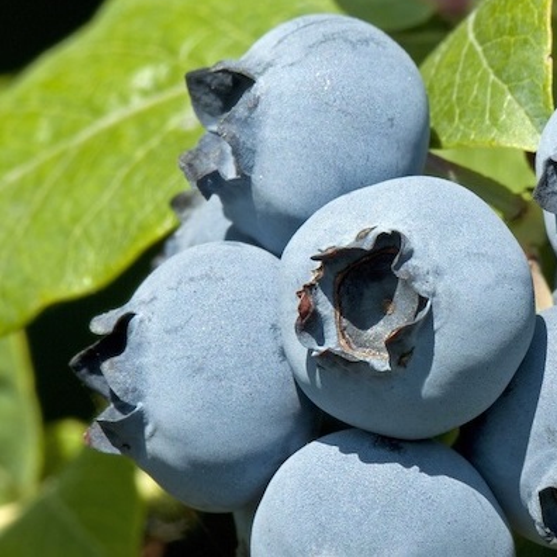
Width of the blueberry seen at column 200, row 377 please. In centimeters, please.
1.5

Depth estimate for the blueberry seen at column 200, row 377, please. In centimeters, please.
11.6

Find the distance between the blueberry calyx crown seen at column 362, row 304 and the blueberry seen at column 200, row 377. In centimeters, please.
1.1

